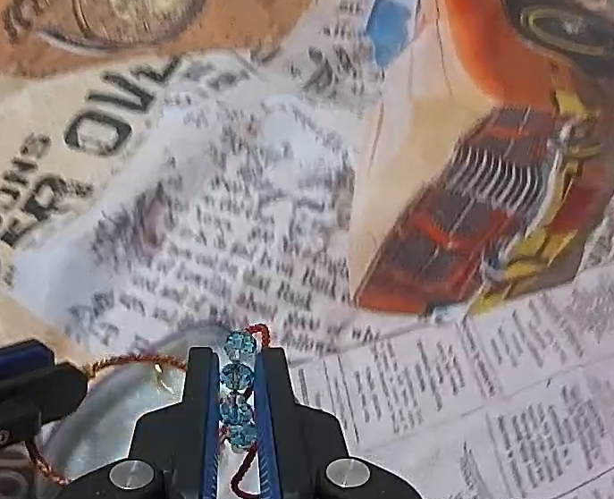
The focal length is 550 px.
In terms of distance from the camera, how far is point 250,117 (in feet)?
0.94

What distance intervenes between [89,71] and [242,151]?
124mm

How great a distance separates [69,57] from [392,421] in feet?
1.31

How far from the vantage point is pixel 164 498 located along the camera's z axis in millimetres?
75

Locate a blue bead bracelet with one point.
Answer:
[238,382]

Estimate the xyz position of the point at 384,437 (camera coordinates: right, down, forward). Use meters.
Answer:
(0.031, 0.071, 0.200)

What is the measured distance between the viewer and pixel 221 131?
279 millimetres

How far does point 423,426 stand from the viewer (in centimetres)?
20.2

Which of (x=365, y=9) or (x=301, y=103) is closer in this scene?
(x=301, y=103)

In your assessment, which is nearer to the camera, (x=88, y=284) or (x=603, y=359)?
(x=603, y=359)

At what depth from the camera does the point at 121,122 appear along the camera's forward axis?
0.29m

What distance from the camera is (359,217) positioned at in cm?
26.2

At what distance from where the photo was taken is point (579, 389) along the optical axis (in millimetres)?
204

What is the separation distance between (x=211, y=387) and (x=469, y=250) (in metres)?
0.19

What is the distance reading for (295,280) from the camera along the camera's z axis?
9.82 inches

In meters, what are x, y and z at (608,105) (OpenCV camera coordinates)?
(0.243, -0.109, 0.381)

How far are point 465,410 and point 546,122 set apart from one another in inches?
9.76

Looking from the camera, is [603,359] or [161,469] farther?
[603,359]
